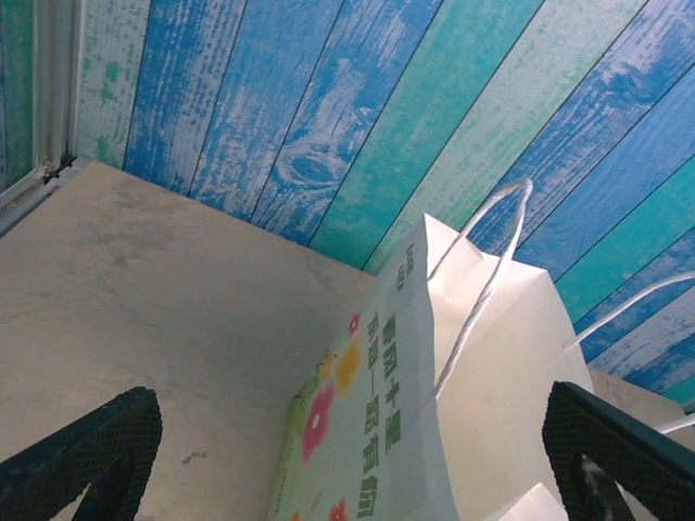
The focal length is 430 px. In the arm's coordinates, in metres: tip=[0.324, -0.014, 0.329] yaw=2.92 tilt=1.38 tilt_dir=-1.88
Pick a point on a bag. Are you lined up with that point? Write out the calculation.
Bag: at (416, 428)
Spot straight below the gripper: below the image
Offset right in the image ≈ 0.068 m
Offset up in the image ≈ 0.049 m
Image right, in the arm's axes = (cos(yaw), sin(yaw)) = (cos(2.92), sin(2.92)) = (-0.976, 0.220)
Image up, in the arm's axes = (-sin(yaw), cos(yaw)) = (-0.220, -0.976)
Move = offset right × image right + offset up × image up = 0.068 × (-0.976, 0.220) + 0.049 × (-0.220, -0.976) = (-0.077, -0.033) m
New position = tip + move = (0.324, -0.014) + (-0.077, -0.033) = (0.247, -0.047) m
Distance to move = √((-0.077)² + (-0.033)²) = 0.084 m
Lined up (within 0.02 m)? 0.084 ≥ 0.02, so no
